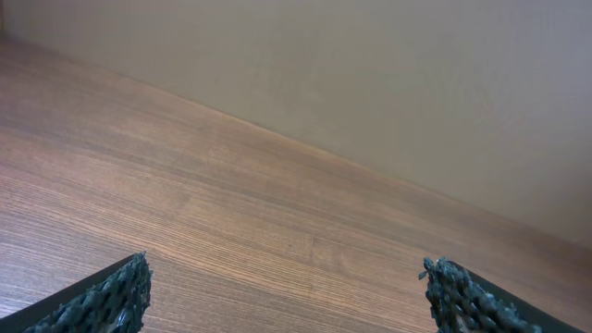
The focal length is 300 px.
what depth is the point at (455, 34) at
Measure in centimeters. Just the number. 52.9
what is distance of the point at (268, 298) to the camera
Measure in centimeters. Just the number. 28.7
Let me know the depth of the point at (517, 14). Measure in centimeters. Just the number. 51.1
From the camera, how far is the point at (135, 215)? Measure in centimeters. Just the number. 31.0
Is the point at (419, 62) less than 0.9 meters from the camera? yep
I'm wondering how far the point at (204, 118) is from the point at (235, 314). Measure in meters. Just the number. 0.383
